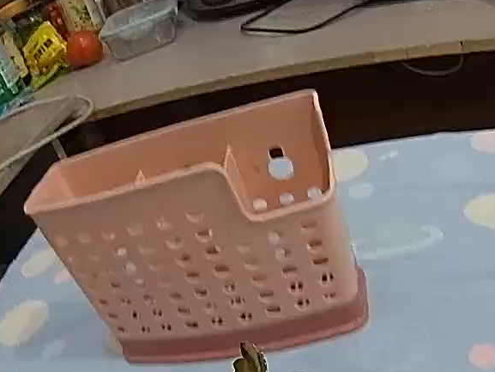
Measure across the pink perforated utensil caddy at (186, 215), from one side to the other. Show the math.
Real size ≈ 15.9 cm
Edges: (164, 128), (224, 356)
Apparent size = sqrt((224 - 164)^2 + (356 - 128)^2) = 236 px
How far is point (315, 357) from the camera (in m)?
0.343
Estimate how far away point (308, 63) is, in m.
0.658
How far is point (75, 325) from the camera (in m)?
0.440
